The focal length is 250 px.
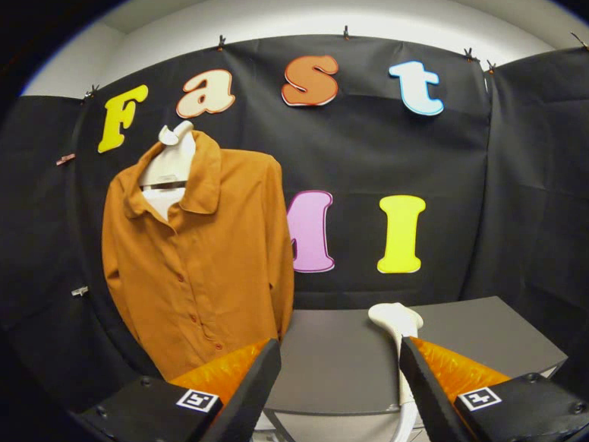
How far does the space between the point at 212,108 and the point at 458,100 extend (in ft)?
2.975

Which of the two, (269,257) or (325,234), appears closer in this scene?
(269,257)

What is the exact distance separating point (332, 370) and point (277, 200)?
1.101ft

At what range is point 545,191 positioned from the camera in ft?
1.656

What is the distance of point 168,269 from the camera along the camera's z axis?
434 millimetres

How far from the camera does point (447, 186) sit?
0.767 metres

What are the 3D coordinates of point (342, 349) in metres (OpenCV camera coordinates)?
(0.075, 0.259, 0.377)

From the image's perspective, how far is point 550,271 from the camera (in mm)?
465

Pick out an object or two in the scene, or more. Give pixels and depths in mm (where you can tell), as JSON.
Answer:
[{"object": "white hanger form", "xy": [173, 156]}, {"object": "orange-brown shirt", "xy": [200, 258], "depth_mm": 425}, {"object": "garment steamer", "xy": [394, 319], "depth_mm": 386}, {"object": "grey table", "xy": [338, 364], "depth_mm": 338}]

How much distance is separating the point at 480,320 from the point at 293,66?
3.385 feet

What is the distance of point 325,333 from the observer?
0.435m

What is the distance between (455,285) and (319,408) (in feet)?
2.844

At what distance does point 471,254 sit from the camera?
0.807 m

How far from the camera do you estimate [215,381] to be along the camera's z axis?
89mm

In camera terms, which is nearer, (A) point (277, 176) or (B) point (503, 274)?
(A) point (277, 176)

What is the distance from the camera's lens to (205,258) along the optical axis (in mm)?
423

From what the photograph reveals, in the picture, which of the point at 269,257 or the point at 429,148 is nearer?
the point at 269,257

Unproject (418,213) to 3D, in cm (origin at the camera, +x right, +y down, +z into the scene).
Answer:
(43.1, -3.5, 79.4)
